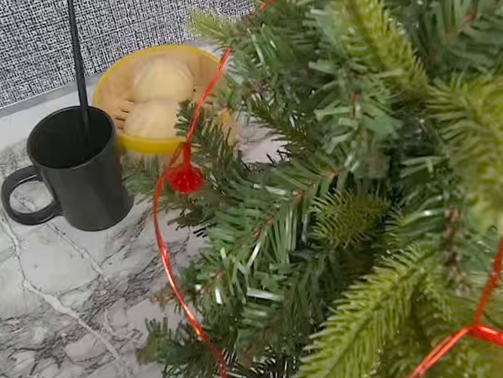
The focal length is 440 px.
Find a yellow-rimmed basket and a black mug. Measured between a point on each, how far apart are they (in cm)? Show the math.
Yellow-rimmed basket: at (115, 86), depth ≈ 52.3 cm
Black mug: at (79, 179), depth ≈ 40.2 cm
Difference across the image ≈ 10.6 cm
Depth difference = 52.3 - 40.2 = 12.1 cm
Distance = √(difference across the image² + depth difference²) = √(10.6² + 12.1²) = 16.1 cm
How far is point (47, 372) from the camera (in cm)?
38.1
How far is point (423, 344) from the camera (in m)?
0.149
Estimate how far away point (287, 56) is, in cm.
19.2
